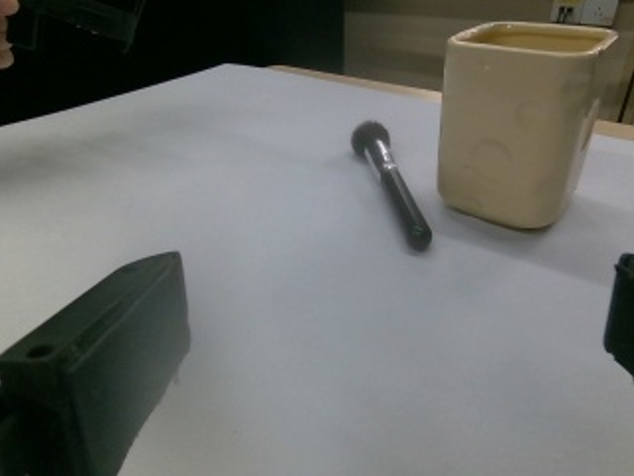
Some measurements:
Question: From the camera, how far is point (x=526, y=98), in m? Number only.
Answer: 0.217

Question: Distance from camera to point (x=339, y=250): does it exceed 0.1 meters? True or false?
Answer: True.

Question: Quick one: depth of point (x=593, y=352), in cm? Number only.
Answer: 18.5

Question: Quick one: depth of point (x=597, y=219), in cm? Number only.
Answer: 26.7

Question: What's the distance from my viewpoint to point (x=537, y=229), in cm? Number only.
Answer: 26.5

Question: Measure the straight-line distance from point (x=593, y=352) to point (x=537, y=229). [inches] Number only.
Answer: 3.9

